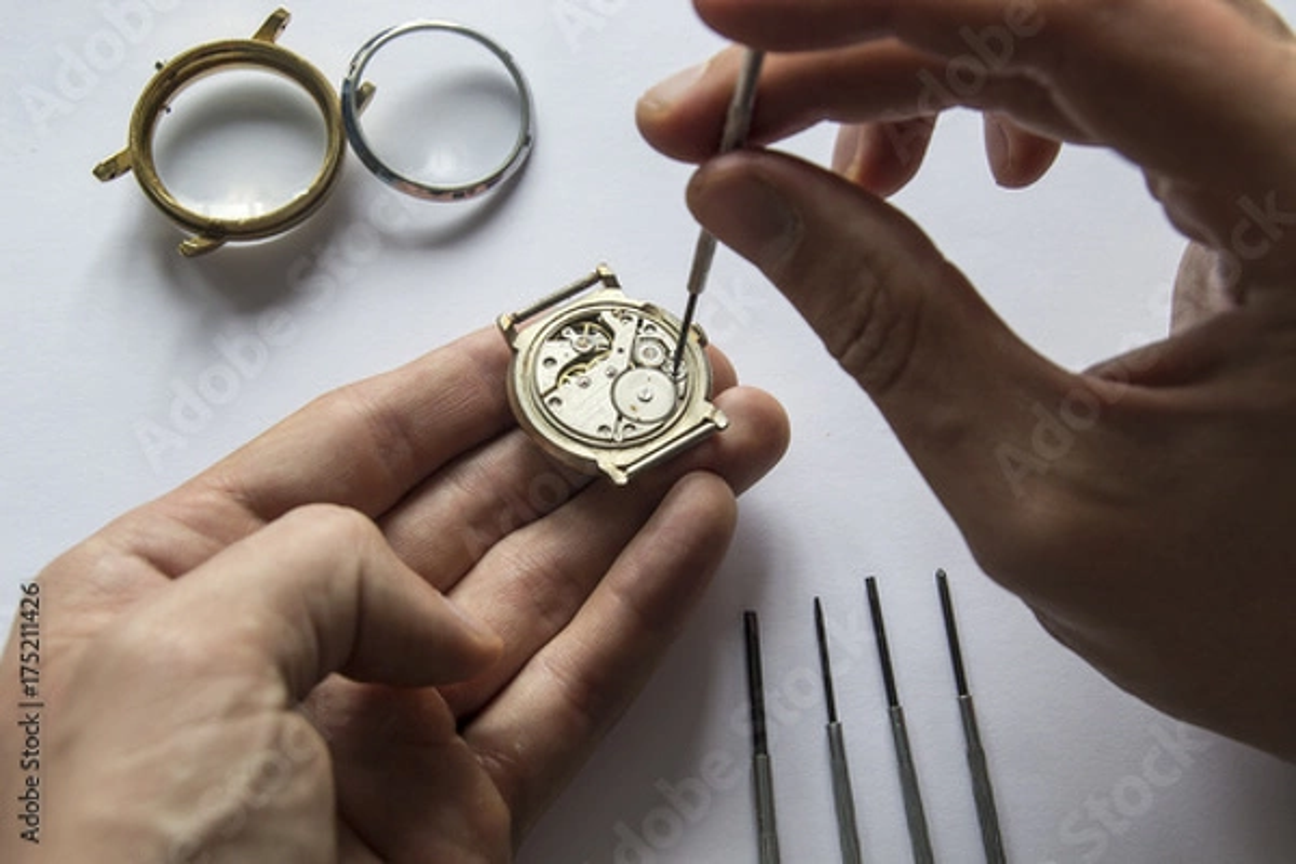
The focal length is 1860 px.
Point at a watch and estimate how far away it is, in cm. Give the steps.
Position in the image: (608, 379)
Edge pixels: (500, 316), (703, 439)
Size in pixels = √((703 - 500)² + (439 - 316)²) = 237 px
Physical size ≈ 3.9 cm
Depth = focal length · physical size / size in pixels = 1860 · 3.9 / 237 = 30.6 cm
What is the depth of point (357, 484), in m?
0.296
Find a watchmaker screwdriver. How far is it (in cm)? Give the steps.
Position in the image: (726, 143)
Edge pixels: (675, 372), (757, 52)
Size in pixels = √((757 - 675)² + (372 - 52)²) = 330 px
Physical size ≈ 4.4 cm
Depth = focal length · physical size / size in pixels = 1860 · 4.4 / 330 = 24.8 cm
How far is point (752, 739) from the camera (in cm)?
29.8
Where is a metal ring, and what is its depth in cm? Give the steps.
Position in the image: (396, 178)
Edge pixels: (342, 83), (530, 152)
Size in pixels = √((530 - 342)² + (152 - 83)²) = 200 px
Physical size ≈ 3.5 cm
Depth = focal length · physical size / size in pixels = 1860 · 3.5 / 200 = 32.5 cm
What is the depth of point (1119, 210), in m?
0.335
